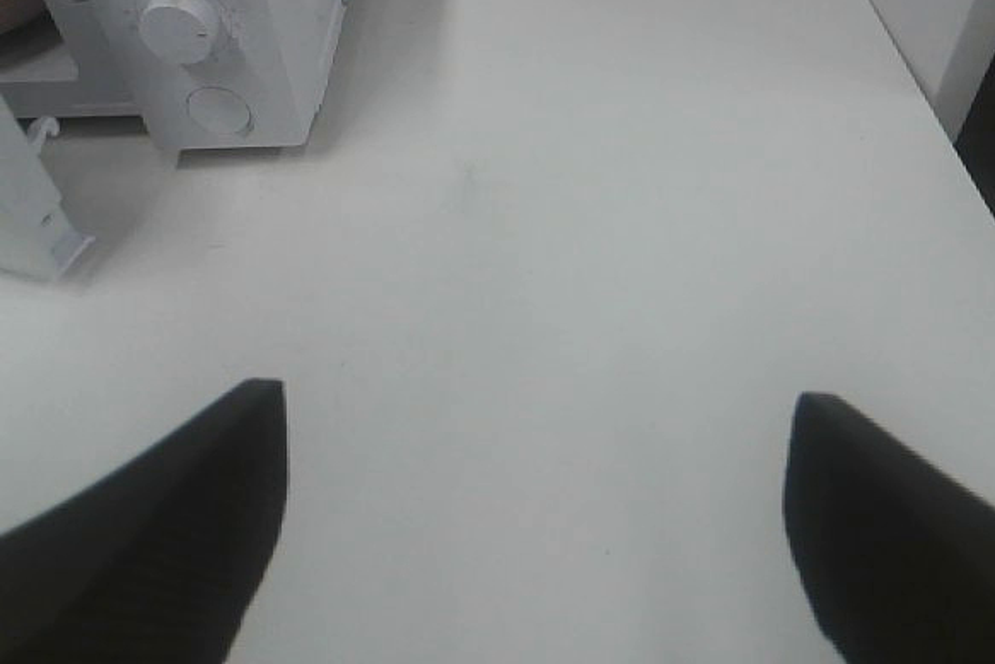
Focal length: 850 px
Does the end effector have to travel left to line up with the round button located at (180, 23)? yes
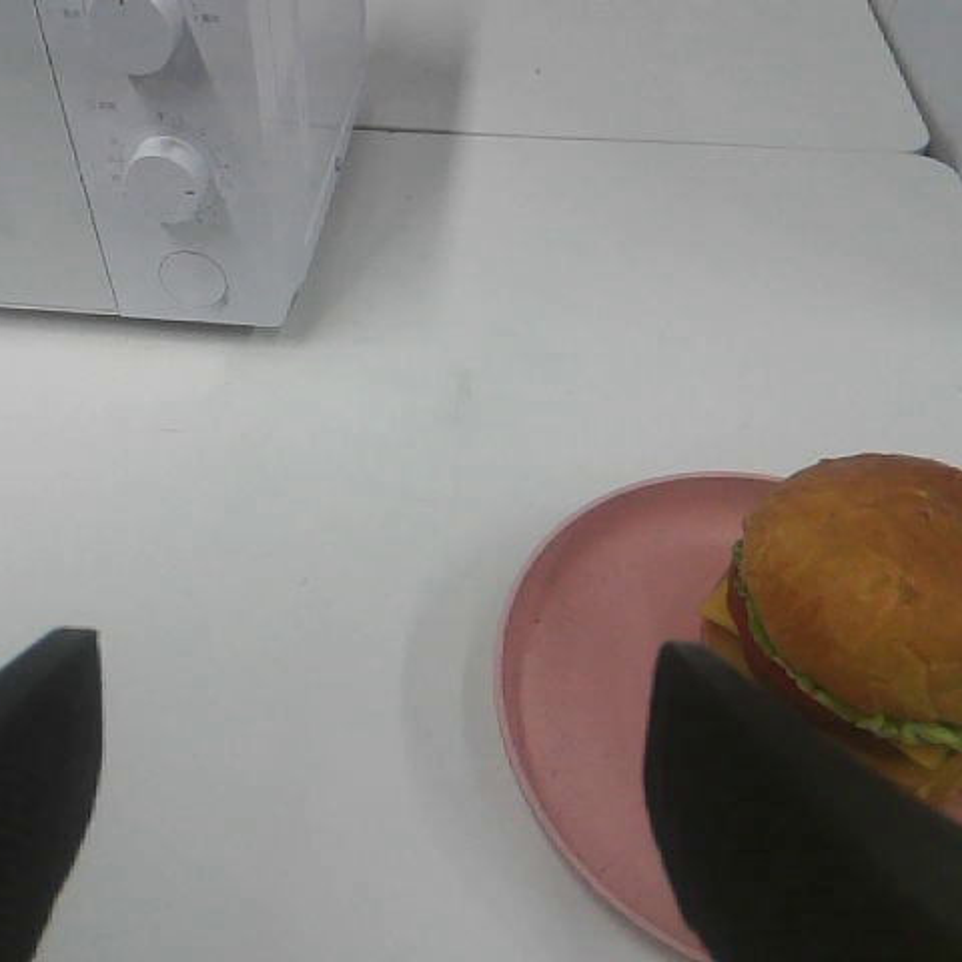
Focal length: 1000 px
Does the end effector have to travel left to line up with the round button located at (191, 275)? yes
